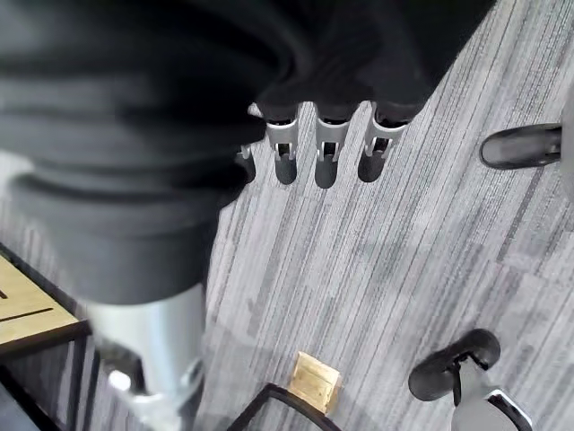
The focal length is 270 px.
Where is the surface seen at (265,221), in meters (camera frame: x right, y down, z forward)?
(-0.037, -0.012, 0.675)

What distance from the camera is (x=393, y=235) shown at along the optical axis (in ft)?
1.857

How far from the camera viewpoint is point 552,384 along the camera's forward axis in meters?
0.461

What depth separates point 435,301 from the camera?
53.6 cm

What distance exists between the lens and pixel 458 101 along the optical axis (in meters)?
0.513

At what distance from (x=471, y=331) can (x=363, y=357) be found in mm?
215

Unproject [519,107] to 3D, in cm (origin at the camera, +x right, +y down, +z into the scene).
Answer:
(42.6, -21.1, 47.5)

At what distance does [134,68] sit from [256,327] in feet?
2.334

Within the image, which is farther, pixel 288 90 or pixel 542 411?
pixel 542 411

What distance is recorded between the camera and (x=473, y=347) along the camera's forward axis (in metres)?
0.489

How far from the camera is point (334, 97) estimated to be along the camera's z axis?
0.276ft

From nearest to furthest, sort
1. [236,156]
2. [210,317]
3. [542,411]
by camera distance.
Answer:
[236,156] → [542,411] → [210,317]

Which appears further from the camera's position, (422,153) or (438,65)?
(422,153)

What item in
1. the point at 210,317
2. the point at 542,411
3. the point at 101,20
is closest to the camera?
the point at 101,20

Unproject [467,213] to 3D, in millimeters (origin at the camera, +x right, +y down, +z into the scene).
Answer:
(356, -24, 513)

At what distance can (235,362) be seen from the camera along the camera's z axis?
2.370 ft

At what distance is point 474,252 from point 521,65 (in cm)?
34.1

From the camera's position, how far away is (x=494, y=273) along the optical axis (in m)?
0.496

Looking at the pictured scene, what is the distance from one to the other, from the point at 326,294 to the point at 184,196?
60.2cm

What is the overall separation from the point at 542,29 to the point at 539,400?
0.653 metres

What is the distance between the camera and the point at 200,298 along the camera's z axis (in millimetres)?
70
